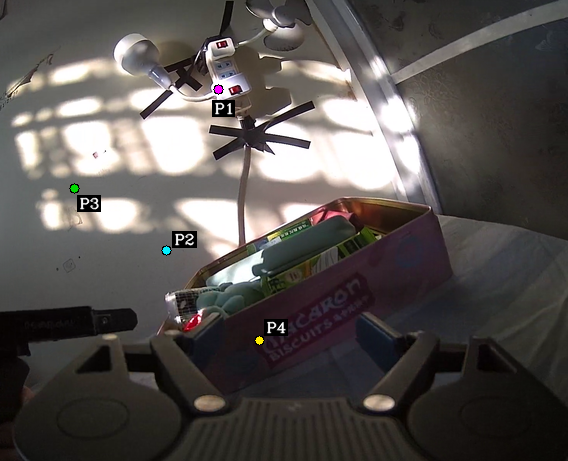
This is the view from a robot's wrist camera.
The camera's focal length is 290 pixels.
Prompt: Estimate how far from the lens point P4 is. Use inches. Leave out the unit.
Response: 9.1

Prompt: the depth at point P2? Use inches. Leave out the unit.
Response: 22.3

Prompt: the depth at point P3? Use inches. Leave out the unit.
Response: 19.9

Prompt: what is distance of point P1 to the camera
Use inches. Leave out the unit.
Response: 19.0

